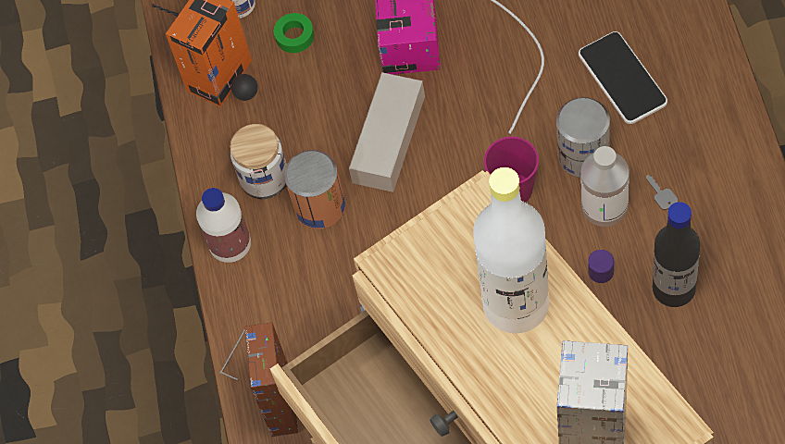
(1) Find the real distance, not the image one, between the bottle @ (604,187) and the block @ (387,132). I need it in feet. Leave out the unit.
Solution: 1.1
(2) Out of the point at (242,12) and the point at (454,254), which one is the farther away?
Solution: point at (242,12)
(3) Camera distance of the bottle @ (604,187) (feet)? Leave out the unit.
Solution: 8.9
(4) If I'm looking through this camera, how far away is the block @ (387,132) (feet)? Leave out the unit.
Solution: 9.3
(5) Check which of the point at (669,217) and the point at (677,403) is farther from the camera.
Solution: point at (669,217)
